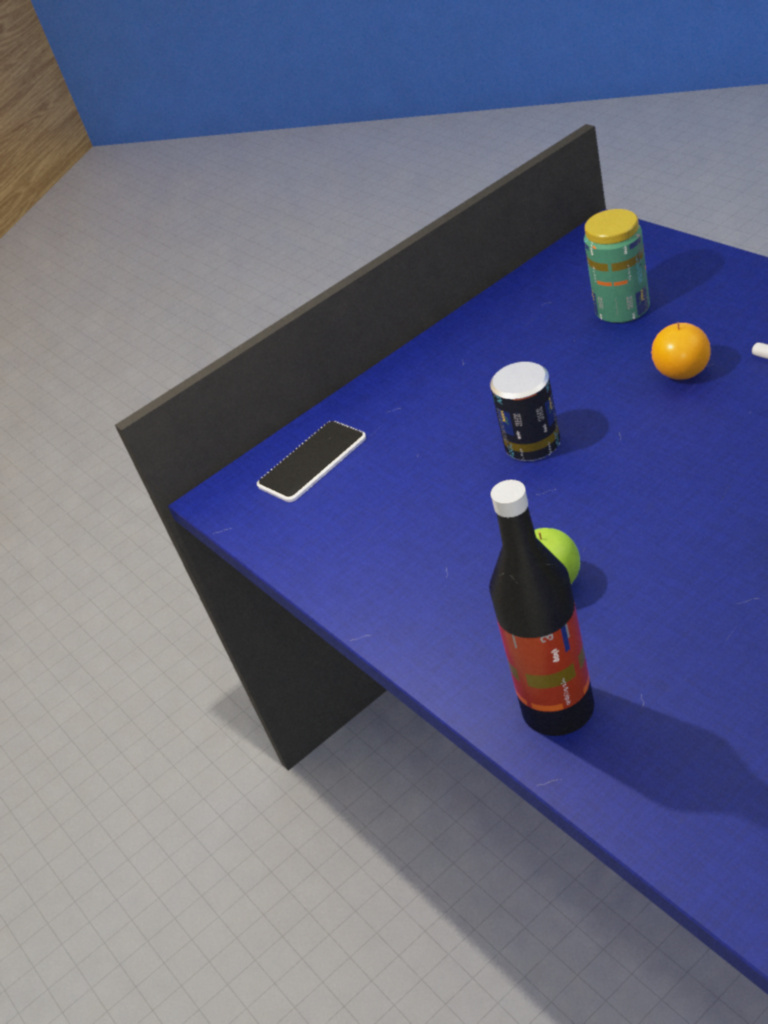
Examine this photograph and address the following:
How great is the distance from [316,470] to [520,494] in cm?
62.3

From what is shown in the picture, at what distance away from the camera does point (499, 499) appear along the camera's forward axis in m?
1.038

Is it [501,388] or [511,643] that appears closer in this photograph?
[511,643]

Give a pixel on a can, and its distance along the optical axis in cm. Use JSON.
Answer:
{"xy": [525, 411], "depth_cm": 148.1}

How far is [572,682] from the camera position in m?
1.163

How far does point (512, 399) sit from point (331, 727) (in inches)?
33.00

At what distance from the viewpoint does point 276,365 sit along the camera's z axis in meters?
1.688

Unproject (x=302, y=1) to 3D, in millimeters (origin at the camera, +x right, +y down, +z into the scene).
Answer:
(-263, -1646, 3833)

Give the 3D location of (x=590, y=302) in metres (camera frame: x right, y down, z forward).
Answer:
(0.309, -0.314, 1.779)

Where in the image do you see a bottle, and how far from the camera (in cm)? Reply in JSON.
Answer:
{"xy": [538, 622], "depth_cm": 109.8}

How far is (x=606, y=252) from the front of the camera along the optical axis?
164.0cm

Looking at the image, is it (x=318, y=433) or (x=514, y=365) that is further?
(x=318, y=433)

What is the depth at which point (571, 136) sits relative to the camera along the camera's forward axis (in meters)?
1.889

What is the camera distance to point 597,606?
1325mm

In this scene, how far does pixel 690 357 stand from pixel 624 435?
0.442 feet

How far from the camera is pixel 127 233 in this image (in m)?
3.851

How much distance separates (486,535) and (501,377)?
20.5cm

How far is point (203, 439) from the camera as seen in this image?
1660mm

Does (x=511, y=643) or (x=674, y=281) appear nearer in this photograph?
(x=511, y=643)
